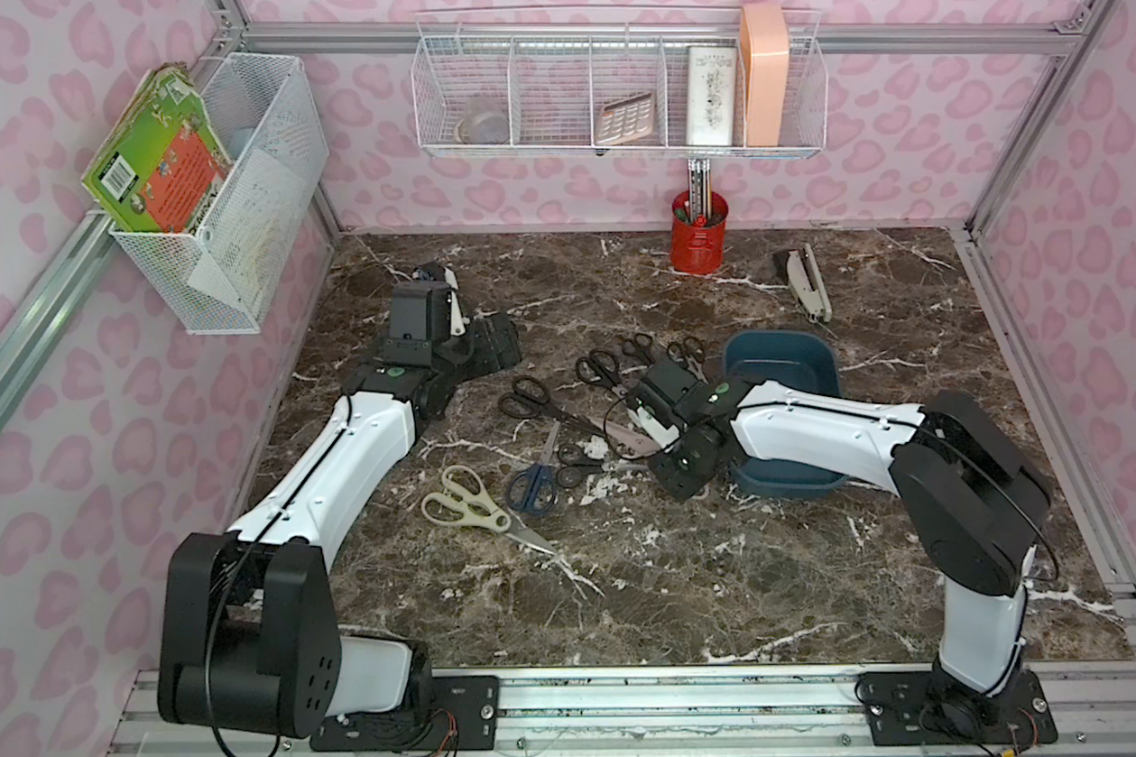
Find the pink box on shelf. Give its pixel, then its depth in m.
(764, 23), 0.843 m
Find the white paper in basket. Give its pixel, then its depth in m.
(244, 247), 0.840 m
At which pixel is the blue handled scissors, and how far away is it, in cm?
(533, 491), 91.1 cm
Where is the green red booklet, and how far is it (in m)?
(161, 167), 0.733 m
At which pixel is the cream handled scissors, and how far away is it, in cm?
(466, 503), 90.2 cm
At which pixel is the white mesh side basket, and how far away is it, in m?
(227, 275), 0.742 m
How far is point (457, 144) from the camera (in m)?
0.987
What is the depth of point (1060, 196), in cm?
106.5
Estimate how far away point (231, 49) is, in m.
0.917
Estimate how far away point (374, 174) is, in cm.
118.6
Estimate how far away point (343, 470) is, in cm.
51.4
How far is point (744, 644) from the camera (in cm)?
79.9
